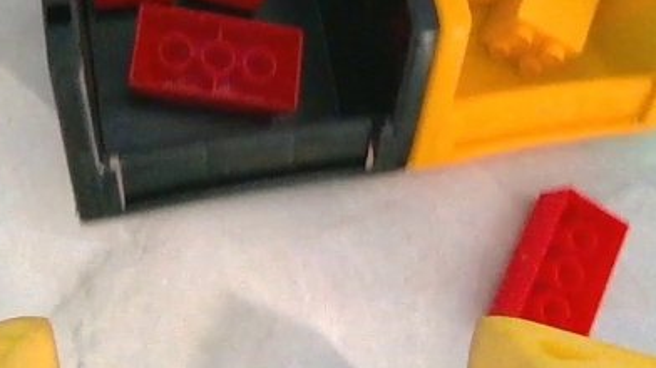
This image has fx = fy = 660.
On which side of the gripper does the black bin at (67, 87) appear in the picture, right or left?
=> left
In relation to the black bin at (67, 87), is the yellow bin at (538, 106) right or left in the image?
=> right
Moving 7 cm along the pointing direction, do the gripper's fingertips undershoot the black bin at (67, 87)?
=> yes
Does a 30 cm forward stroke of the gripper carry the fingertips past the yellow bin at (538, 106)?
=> yes
